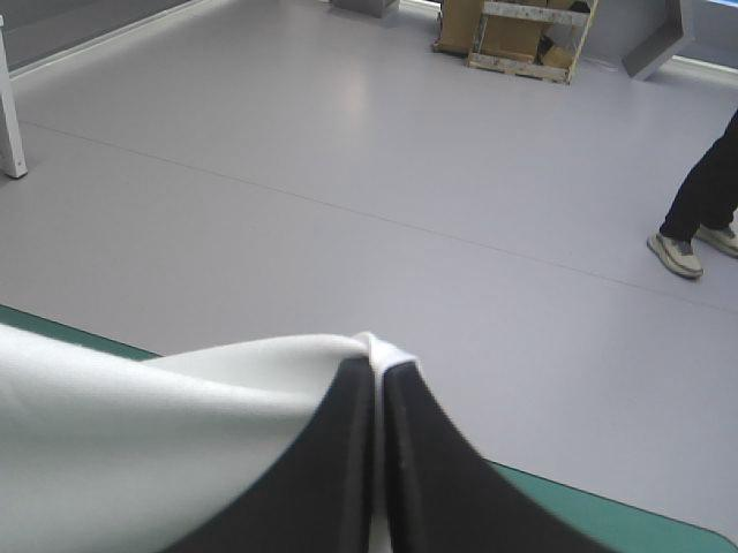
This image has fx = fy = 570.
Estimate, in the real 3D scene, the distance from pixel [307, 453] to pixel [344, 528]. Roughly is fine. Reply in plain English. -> Best guess: 2cm.
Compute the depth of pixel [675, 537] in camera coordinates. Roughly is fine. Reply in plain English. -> 52cm.
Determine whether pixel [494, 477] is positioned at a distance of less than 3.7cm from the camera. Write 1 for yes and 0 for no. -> 0
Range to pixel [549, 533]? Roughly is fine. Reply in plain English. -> I'd say 6cm.
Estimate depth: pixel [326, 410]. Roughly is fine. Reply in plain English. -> Depth: 9cm.
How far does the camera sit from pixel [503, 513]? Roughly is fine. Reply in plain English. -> Approximately 7cm.
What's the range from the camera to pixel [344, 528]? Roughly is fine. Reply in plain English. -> Close to 6cm.
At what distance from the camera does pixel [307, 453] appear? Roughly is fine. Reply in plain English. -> 8cm from the camera.
